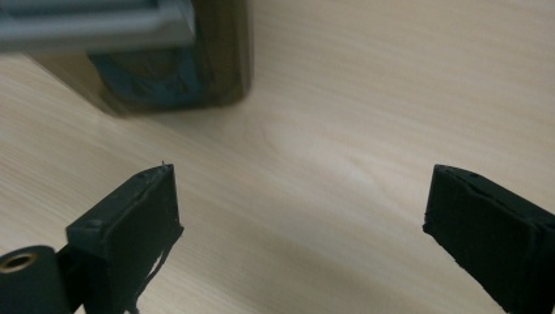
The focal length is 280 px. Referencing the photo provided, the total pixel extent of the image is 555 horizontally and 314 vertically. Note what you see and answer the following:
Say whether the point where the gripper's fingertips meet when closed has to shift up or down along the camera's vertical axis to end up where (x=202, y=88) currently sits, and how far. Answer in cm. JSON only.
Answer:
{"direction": "up", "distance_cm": 5.6}

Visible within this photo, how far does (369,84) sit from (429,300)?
0.522ft

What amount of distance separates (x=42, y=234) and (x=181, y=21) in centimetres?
17.3

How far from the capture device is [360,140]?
0.692ft

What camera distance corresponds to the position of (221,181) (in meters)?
0.198

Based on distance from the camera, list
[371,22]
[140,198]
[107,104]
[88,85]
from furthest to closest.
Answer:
[371,22]
[107,104]
[88,85]
[140,198]

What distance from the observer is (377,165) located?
0.202 m

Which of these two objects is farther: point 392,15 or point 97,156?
point 392,15

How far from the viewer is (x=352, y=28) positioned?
0.259 meters

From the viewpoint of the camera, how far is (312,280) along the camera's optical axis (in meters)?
0.171

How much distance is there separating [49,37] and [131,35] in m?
0.029

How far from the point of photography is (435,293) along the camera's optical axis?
0.549ft

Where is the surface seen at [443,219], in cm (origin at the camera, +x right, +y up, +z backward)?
(5.0, -1.8, -8.5)

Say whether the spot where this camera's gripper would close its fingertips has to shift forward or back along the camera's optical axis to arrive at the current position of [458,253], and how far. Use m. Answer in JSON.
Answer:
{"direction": "back", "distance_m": 0.033}

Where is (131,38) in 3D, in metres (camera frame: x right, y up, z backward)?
(-0.053, 0.044, -0.104)

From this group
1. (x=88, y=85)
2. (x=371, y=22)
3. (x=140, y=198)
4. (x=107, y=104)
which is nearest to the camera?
(x=140, y=198)

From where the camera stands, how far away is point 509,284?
2.53 inches

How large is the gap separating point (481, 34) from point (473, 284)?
0.704 ft

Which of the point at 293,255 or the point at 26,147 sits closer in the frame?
the point at 293,255

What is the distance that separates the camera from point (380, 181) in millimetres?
197

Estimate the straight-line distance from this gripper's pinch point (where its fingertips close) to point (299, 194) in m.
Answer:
0.084

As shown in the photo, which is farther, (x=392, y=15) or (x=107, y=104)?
(x=392, y=15)

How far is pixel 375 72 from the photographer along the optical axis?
0.237 m

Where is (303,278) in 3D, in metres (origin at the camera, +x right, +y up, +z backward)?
(0.016, -0.073, -0.172)

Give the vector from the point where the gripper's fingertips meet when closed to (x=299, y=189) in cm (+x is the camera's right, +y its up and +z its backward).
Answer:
(0.7, -1.3, -8.3)

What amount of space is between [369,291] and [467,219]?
0.112 meters

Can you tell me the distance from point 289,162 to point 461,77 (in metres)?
0.163
